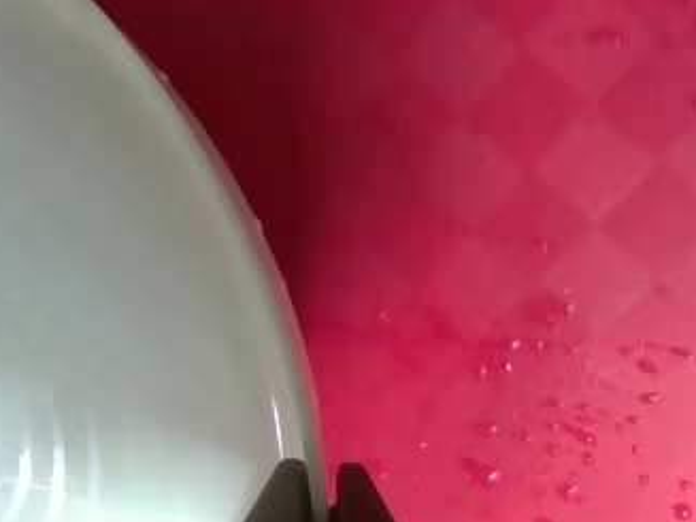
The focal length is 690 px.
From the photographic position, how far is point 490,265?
10.8 centimetres

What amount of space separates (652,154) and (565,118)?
0.043 feet

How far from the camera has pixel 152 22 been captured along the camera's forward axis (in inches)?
4.25

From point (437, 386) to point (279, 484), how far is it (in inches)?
1.61

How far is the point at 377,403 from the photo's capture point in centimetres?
12.1

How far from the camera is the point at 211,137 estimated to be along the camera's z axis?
112mm

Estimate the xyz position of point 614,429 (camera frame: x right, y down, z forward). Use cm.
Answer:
(4.2, 2.7, 11.3)

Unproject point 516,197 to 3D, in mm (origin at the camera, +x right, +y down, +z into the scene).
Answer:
(25, -10, 104)

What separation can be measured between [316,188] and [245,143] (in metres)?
0.01

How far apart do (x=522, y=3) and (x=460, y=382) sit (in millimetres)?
60

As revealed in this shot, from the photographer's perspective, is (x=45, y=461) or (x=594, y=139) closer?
(x=594, y=139)

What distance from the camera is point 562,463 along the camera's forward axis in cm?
11.6

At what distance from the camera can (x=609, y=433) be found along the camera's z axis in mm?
113

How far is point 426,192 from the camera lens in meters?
0.11

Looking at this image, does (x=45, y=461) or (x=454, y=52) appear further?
(x=45, y=461)

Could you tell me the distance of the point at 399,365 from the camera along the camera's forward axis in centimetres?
11.7

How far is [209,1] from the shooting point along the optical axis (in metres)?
0.10

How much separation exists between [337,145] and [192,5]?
0.103 feet

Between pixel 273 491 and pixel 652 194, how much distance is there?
6.6 cm

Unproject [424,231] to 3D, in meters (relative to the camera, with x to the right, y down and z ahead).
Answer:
(0.012, -0.005, 0.109)
